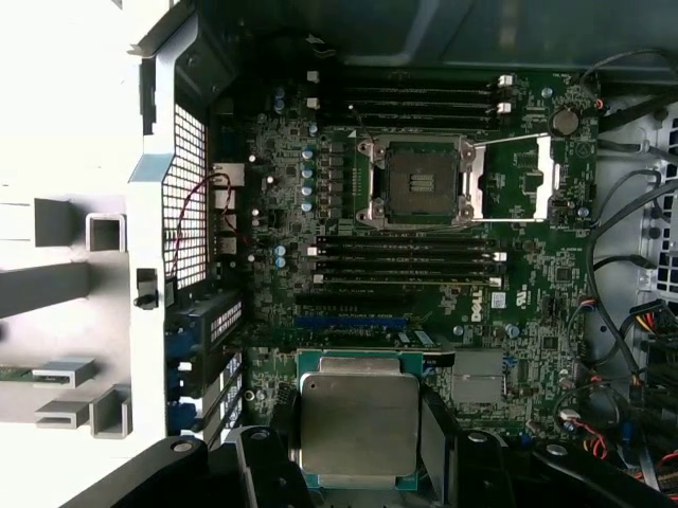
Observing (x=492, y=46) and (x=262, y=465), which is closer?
(x=262, y=465)

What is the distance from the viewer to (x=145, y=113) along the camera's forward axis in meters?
0.20

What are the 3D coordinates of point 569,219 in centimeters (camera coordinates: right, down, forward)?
(19.2, -3.5, 34.4)

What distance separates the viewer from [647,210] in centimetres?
35.9

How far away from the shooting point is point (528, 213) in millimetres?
343

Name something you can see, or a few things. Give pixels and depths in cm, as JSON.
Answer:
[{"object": "motherboard", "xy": [530, 307], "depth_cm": 34.9}, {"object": "open socket", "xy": [418, 183], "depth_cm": 33.9}, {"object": "cpu", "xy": [359, 424], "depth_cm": 15.0}]

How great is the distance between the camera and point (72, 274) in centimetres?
34.1

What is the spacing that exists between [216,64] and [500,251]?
0.25m

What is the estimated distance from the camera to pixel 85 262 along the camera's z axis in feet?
1.18

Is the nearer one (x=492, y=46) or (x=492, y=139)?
(x=492, y=46)

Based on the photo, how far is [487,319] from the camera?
1.150 ft

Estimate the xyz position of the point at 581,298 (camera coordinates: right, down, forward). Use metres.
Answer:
(0.204, 0.031, 0.347)

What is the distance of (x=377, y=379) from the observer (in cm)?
15.0

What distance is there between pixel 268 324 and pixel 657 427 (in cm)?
29.8

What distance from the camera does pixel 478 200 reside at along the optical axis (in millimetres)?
328

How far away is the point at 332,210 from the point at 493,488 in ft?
0.88

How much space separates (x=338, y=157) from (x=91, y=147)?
0.698ft

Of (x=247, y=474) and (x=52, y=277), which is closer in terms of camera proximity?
(x=247, y=474)
